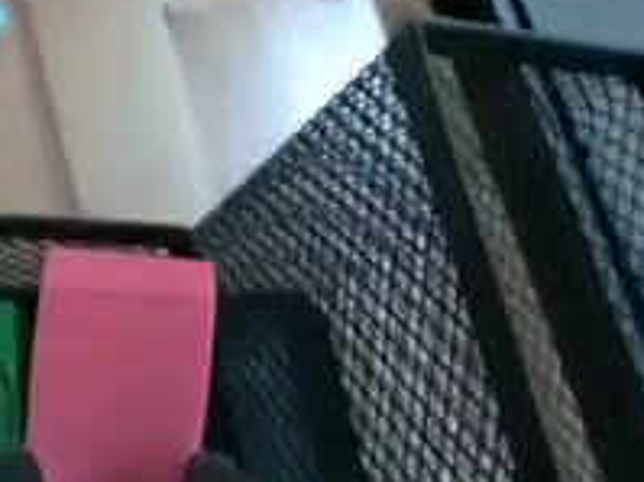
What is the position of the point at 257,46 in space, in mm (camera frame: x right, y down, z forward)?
(-18, -51, 287)

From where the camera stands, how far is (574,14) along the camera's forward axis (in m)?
2.165

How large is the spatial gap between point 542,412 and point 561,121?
56mm

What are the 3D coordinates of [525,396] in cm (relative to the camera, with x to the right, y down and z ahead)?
(2.4, 1.9, 13.9)

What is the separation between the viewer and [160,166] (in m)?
0.250

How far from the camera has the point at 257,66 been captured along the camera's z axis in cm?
28.4

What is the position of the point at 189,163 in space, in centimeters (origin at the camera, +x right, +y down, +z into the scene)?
(-3.2, -1.9, 25.5)

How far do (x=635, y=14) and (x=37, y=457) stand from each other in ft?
7.583

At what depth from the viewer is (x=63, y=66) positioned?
245mm

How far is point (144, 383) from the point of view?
0.105 m

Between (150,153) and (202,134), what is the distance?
0.017 metres

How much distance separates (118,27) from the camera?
0.261 metres

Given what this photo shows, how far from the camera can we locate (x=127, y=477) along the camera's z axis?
0.340 ft

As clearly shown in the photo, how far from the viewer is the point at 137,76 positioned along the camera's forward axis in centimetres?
25.8

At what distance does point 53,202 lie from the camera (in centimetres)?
22.7
